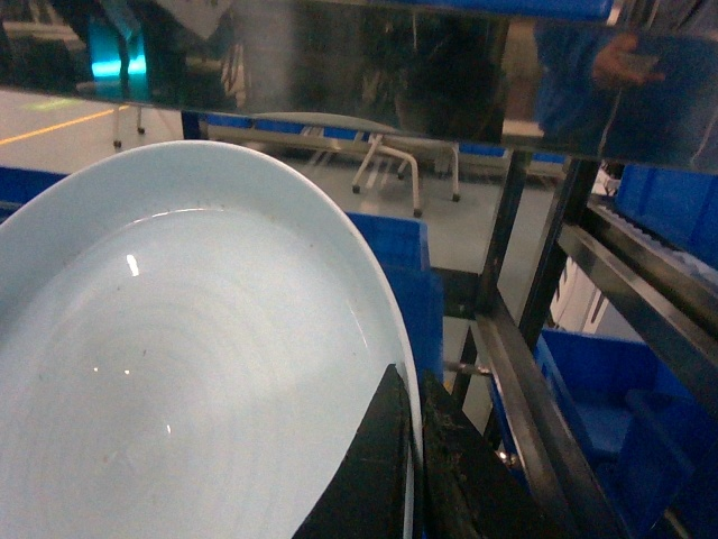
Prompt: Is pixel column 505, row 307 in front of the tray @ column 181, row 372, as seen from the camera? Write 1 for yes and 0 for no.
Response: 0

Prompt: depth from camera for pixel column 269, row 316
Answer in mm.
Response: 123

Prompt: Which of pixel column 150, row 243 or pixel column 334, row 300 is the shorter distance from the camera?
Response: pixel column 334, row 300

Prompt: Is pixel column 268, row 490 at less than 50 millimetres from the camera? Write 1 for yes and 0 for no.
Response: 0

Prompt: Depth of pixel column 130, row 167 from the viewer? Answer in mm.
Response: 136

